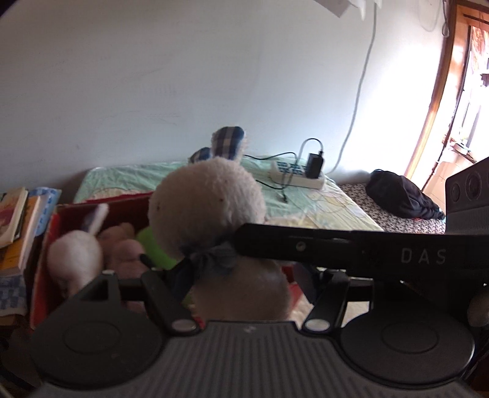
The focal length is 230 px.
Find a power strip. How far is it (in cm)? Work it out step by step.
Position in the image: (279, 167)
Edge pixels: (270, 171), (324, 180)
Size in the image = sqrt((324 - 270)^2 + (180 - 171)^2) = 55 px
True size ≈ 16.3 cm
Depth = focal length * true size / size in the image = 230 * 16.3 / 55 = 68.2 cm
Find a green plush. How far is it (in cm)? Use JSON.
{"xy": [145, 237], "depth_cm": 24.0}
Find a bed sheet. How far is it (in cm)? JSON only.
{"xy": [328, 208], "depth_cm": 58.5}
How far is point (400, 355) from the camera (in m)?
0.040
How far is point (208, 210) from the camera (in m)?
0.114
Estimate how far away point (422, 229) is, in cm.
79.8
